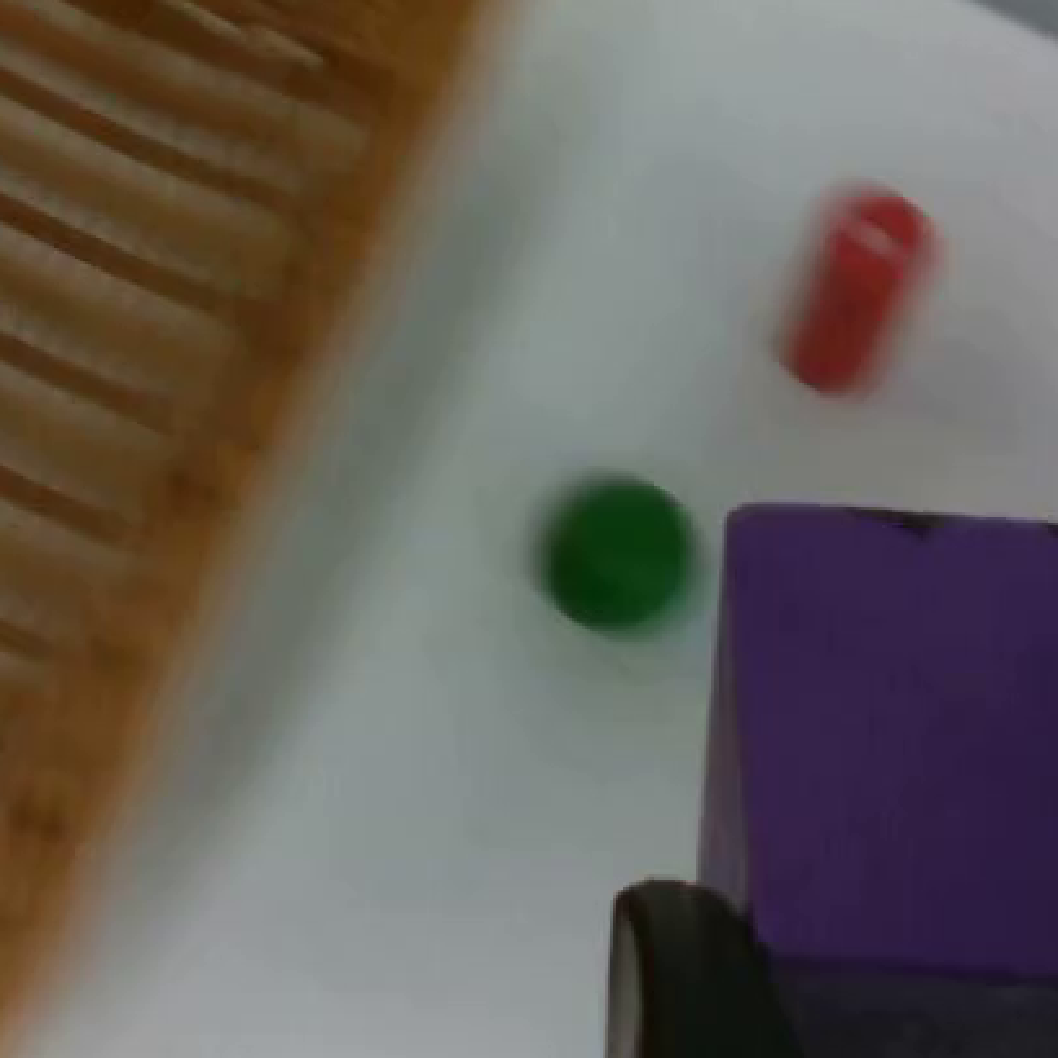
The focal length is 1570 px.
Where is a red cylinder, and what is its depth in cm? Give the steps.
Location: (854, 288)
Opposite edges: (809, 269), (904, 315)
Size in pixels = √((904 - 809)² + (315 - 269)²) = 106 px
True size ≈ 3.0 cm
Distance from the camera = focal length × true size / size in pixels = 1570 × 3.0 / 106 = 44.4 cm
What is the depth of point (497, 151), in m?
0.517
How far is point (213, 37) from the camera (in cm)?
49.7
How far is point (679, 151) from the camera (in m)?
0.511
